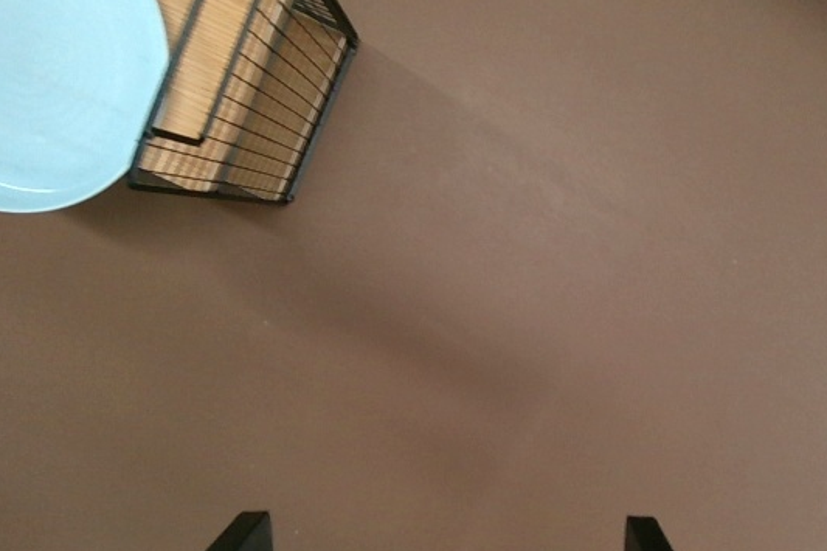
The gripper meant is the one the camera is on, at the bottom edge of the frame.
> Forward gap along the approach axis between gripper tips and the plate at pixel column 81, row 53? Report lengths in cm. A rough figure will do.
22
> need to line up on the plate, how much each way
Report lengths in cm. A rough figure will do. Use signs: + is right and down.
[-23, -19]
